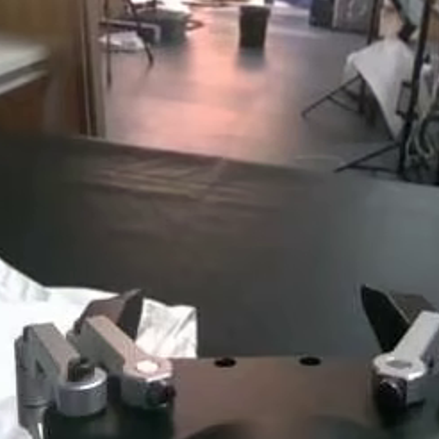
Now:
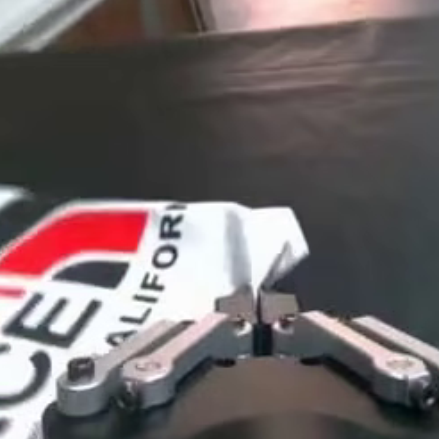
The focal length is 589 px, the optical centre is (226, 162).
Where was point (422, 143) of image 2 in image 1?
[227, 241]
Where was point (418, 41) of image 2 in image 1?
[244, 180]
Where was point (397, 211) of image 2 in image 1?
[202, 275]
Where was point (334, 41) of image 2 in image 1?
[191, 168]
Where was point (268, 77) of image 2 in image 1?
[141, 182]
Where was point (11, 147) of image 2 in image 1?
out of view
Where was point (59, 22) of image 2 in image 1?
out of view
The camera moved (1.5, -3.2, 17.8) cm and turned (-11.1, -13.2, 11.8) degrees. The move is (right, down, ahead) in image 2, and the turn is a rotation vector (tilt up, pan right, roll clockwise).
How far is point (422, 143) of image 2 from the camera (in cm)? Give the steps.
Match in image 1: (227, 241)
Lens distortion: small
With the camera's turn undone = (227, 241) rotated by (11.1, 13.2, -11.8) degrees = (369, 111)
Disparity in x = 369 - 422 = -53 px
Pixels from centre = 369 - 226 = 143 px
Depth = (focal length · move right - pixels from centre · move ahead) / disparity = (589 · 1.5 - 143 · 17.8) / (-53) = (883.5 - 2545.4) / (-53) = -1661.9 / (-53) = 31.4 cm
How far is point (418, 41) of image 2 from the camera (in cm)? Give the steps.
Match in image 1: (244, 180)
Lens distortion: small
With the camera's turn undone = (244, 180) rotated by (11.1, 13.2, -11.8) degrees = (375, 45)
Disparity in x = 375 - 418 = -43 px
Pixels from centre = 375 - 226 = 149 px
Depth = (focal length · move right - pixels from centre · move ahead) / disparity = (589 · 1.5 - 149 · 17.8) / (-43) = (883.5 - 2652.2) / (-43) = -1768.7 / (-43) = 41.1 cm
